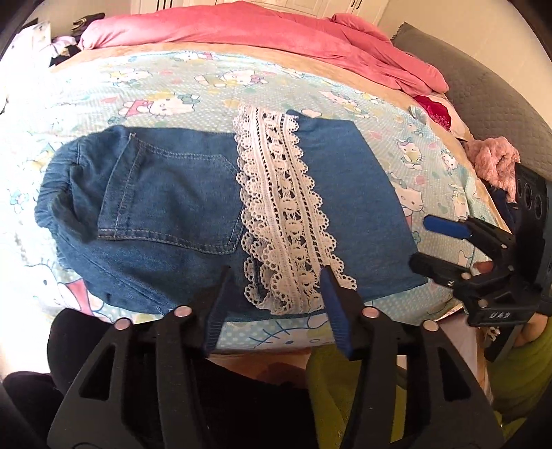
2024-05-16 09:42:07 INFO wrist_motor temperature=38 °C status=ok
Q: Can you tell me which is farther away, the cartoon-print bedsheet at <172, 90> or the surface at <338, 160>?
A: the cartoon-print bedsheet at <172, 90>
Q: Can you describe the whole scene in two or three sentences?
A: A dark blue garment with a strip of lace lies spread out on a bed covered by a sheet printed with cartoon animals. Black gripper jaws reach in from the bottom, and another black gripper device comes in from the right. Bunched pinkish-red fabric lies along the far side of the bed, near a grey cushion or headboard.
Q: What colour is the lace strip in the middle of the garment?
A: The lace is cream.
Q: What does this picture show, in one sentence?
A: Black grippers are held over a bed where a piece of dark blue clothing with lace trim is laid out.
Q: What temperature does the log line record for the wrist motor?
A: 38 °C
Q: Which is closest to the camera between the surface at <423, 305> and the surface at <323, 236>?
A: the surface at <323, 236>
